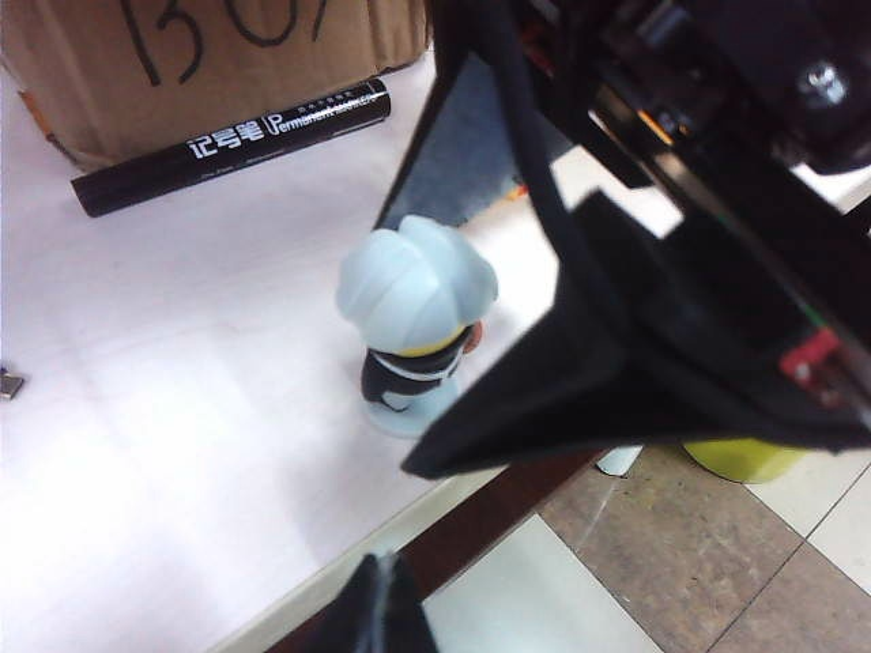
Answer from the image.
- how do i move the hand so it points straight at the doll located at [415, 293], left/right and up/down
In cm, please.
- 0.1 cm to the right and 1.6 cm up
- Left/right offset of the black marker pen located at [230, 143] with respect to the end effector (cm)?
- 8.3 cm to the left
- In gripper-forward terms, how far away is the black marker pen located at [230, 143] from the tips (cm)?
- ~19.7 cm
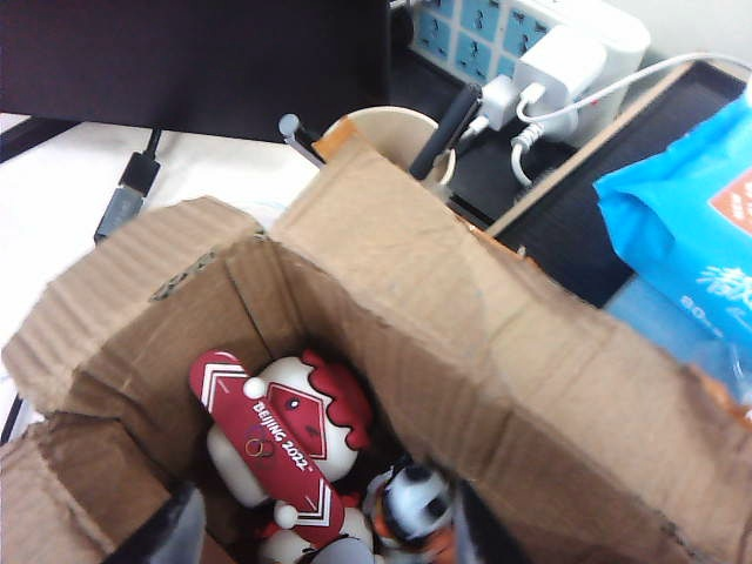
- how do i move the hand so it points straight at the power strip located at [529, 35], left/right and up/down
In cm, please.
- 9.9 cm to the right and 3.4 cm up
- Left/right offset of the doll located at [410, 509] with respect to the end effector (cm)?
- 1.8 cm to the right
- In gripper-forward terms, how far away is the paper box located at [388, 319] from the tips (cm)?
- ~9.2 cm
